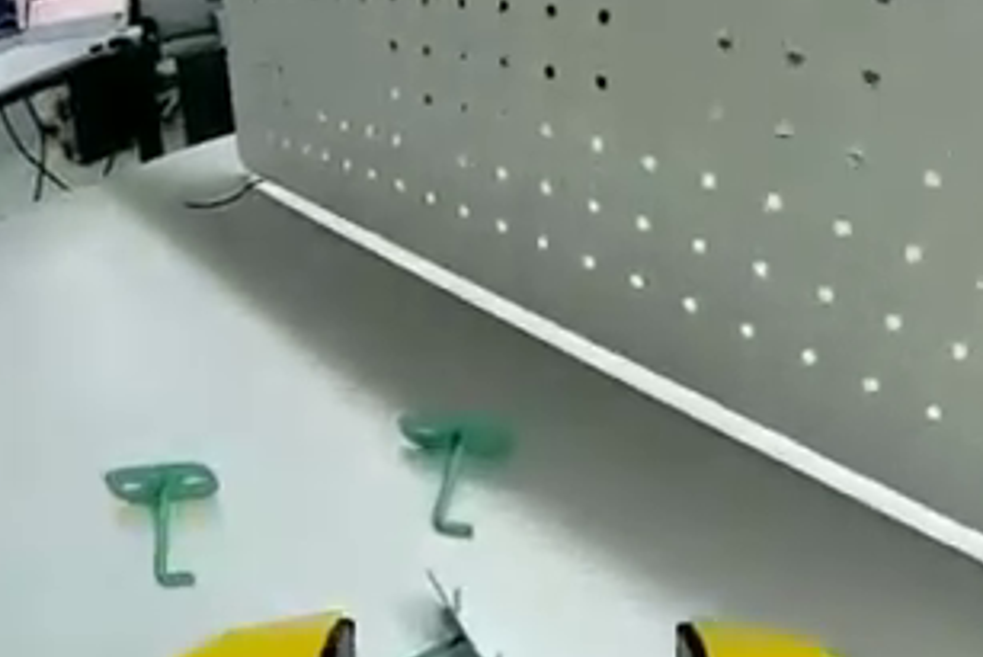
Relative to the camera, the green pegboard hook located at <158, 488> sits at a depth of 21.9 centimeters.
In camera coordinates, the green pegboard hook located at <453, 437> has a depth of 25.0 centimeters.
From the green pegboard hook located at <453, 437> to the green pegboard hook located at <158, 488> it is 11.3 centimeters.
